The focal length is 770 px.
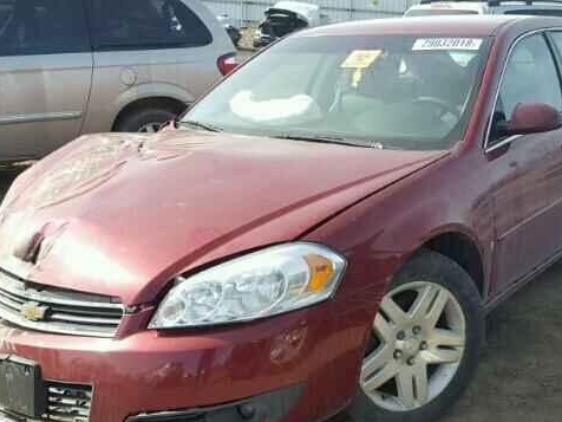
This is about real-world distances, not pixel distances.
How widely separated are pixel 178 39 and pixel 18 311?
185 inches

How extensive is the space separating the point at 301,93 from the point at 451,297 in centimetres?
137

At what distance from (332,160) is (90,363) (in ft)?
4.15

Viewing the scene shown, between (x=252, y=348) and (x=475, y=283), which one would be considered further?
(x=475, y=283)

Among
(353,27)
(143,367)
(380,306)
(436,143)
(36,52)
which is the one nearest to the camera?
(143,367)

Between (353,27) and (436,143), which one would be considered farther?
(353,27)

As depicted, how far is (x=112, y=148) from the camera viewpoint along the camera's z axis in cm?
358

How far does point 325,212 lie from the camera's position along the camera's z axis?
8.56ft

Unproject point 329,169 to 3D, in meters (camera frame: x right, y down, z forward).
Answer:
(0.19, -0.16, 2.97)

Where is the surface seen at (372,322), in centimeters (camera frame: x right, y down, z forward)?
(31, 38, 263)

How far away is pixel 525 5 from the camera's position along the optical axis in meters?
8.86

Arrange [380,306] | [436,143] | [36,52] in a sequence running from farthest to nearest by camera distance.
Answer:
1. [36,52]
2. [436,143]
3. [380,306]

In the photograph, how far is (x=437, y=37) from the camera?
377 cm

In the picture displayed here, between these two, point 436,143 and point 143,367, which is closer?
point 143,367

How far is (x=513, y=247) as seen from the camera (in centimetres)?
350

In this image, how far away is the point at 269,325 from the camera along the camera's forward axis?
7.75 ft

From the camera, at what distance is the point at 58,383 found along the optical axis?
2.42 m

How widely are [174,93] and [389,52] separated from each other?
3333 millimetres

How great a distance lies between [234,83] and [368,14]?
26250 mm

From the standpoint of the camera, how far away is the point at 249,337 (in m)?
2.34

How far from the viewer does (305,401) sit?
8.12 ft

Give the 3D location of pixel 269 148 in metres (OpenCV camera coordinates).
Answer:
(-0.05, -0.27, 3.31)

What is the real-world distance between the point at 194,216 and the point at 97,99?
4.18 m
